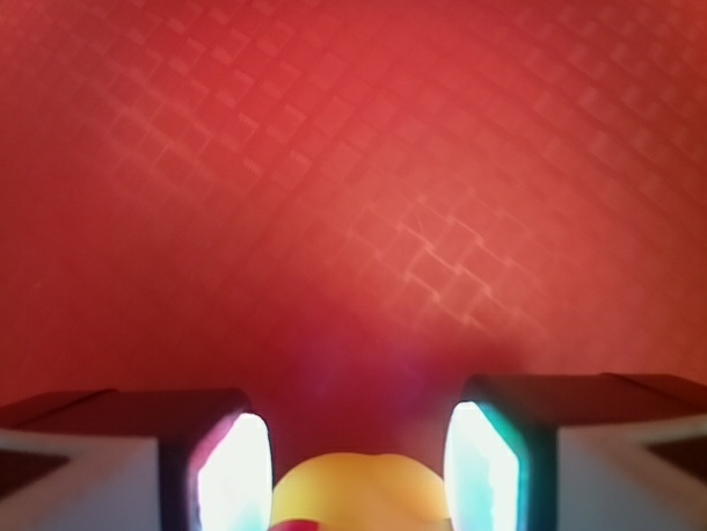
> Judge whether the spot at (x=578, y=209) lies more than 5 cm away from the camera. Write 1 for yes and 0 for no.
1
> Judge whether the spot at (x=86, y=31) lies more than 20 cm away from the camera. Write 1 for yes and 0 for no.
0
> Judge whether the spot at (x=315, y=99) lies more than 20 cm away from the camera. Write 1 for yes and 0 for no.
0
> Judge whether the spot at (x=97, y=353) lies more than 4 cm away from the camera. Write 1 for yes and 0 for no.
1
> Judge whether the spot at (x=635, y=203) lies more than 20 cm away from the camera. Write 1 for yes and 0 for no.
0
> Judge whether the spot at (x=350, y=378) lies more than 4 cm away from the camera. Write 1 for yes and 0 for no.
1
